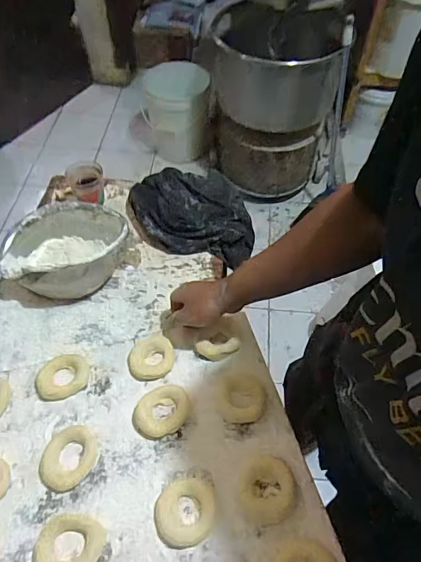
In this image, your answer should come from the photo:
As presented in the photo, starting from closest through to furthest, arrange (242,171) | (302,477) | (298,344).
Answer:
(302,477) < (298,344) < (242,171)

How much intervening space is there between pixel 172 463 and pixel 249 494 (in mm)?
104

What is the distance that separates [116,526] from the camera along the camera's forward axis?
1.628ft

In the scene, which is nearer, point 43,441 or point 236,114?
point 43,441

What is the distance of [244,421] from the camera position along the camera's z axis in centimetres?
56.1

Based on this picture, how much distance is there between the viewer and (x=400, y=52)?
2.143 meters

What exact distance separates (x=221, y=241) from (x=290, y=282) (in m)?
0.273

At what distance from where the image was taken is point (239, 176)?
6.329ft

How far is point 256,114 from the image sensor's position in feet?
5.440

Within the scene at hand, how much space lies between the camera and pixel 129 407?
1.950 ft

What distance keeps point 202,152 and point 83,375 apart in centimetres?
184.8

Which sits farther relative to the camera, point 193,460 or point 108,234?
point 108,234

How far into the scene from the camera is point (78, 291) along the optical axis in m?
0.714

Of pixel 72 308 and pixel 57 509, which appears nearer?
pixel 57 509

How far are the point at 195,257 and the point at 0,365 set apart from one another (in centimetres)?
37.8

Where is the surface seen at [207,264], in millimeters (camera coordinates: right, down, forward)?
(-6, -31, 779)

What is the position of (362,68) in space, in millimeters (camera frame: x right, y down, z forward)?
(770, -1075, 2097)

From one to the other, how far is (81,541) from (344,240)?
0.471 metres

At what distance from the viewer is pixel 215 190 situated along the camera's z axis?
813mm

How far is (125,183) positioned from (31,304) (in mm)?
350

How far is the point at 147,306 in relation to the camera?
73.0 cm

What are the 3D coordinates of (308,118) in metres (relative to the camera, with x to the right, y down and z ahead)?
(0.416, -0.686, 1.756)

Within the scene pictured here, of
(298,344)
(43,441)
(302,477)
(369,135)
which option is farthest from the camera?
(369,135)
